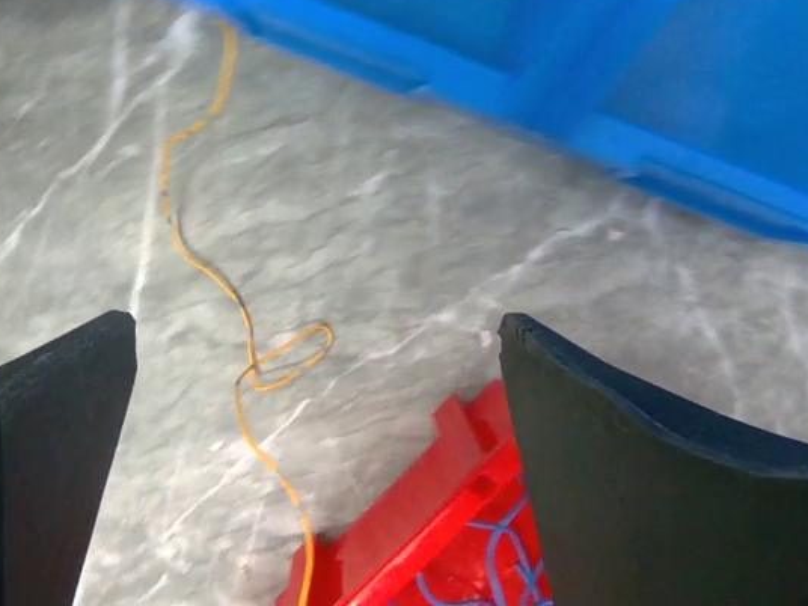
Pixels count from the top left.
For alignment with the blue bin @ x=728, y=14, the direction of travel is right.
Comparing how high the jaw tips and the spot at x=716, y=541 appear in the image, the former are higher.
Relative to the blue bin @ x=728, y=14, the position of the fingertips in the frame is lower.
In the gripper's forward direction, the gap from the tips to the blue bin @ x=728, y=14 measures 6.6 inches.
